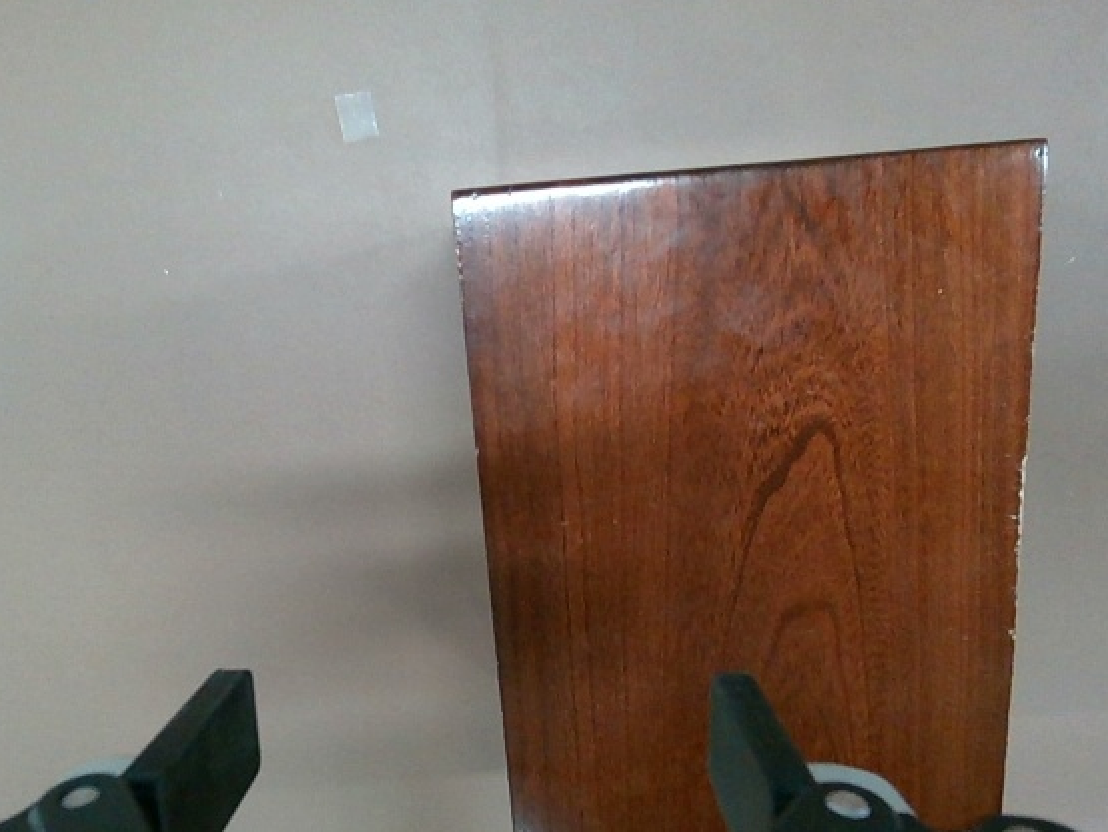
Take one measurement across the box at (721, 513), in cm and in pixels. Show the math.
Real size ≈ 25.3 cm
Opposite edges: (485, 535), (1020, 487)
Apparent size = √((1020 - 485)² + (535 - 487)²) = 537 px
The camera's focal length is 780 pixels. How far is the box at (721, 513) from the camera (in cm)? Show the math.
Distance from the camera = focal length · real size / apparent size = 780 · 25.3 / 537 = 36.7 cm
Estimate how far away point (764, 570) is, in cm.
37.0
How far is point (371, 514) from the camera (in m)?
0.572
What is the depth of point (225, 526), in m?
0.571
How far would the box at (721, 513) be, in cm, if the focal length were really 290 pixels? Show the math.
Distance from the camera = focal length · real size / apparent size = 290 · 25.3 / 537 = 13.7 cm
